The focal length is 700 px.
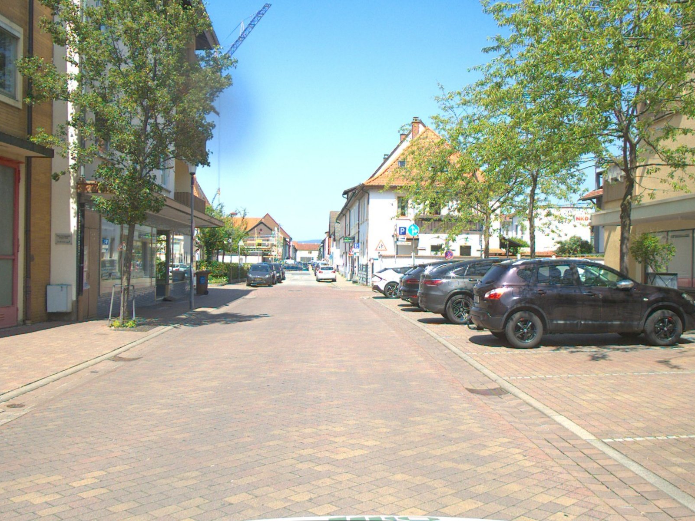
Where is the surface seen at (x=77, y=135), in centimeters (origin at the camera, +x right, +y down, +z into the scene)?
(-655, -290, 1703)

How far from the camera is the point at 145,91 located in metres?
14.8

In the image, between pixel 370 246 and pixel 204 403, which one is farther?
pixel 370 246

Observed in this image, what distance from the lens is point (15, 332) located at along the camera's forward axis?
14.4m

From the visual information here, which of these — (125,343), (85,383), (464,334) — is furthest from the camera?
(464,334)

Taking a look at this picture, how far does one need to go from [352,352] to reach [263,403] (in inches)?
182

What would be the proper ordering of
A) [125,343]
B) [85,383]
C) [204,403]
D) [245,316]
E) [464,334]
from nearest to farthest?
[204,403] < [85,383] < [125,343] < [464,334] < [245,316]

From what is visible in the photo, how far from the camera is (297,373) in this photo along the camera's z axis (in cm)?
957

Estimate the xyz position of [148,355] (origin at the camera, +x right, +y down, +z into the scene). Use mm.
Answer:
(-3461, 1576, 12182)

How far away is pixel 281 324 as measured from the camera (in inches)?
671

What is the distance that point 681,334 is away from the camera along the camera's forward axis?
13.1 meters

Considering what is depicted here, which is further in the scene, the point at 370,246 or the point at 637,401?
the point at 370,246

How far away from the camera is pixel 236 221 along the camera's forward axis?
174ft

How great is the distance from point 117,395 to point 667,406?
20.5 feet

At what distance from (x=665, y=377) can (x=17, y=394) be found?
8.33m

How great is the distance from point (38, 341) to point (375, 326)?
7677mm

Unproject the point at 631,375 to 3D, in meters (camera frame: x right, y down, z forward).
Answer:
(3.95, 1.53, 9.77)

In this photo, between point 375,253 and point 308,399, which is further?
point 375,253

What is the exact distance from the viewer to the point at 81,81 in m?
15.9

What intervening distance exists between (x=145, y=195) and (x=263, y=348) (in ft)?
18.2

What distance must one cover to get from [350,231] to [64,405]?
208 feet

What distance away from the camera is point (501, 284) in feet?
43.6

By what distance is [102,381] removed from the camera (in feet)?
30.5
